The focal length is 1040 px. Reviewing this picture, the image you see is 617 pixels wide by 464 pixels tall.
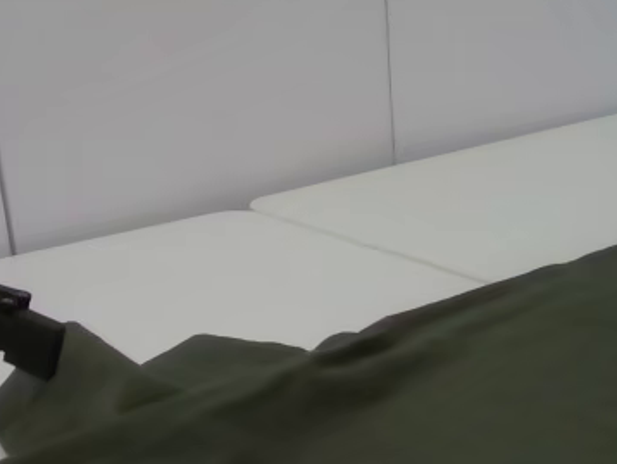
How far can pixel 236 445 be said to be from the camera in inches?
17.65

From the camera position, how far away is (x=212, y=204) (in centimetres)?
92.2

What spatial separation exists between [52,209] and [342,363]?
396 mm

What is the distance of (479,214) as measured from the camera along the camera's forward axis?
80.8 cm

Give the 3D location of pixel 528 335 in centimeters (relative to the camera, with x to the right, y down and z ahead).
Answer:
(11.8, 5.6, 55.9)

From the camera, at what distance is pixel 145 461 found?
44.4 cm

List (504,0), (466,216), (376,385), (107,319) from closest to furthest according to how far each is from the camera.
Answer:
(376,385) < (107,319) < (466,216) < (504,0)

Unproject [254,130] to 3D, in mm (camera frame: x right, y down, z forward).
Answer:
(-48, -91, 928)

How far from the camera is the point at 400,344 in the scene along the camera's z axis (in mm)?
560

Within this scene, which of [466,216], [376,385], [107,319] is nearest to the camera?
[376,385]

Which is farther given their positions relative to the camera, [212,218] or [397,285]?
[212,218]

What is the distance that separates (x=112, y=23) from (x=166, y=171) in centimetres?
13.1

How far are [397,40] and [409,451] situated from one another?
0.61 meters

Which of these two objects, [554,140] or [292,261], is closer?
[292,261]

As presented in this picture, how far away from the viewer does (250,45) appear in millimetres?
908

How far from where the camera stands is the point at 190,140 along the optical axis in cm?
89.5

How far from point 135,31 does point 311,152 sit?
20.6cm

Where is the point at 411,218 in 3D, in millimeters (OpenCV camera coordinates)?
(81, -11, 819)

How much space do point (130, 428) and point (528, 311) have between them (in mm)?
244

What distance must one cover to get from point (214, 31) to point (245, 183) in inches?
5.42

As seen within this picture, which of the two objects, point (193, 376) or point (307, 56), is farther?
point (307, 56)

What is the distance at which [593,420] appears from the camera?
1.505 ft

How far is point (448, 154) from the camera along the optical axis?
1046mm
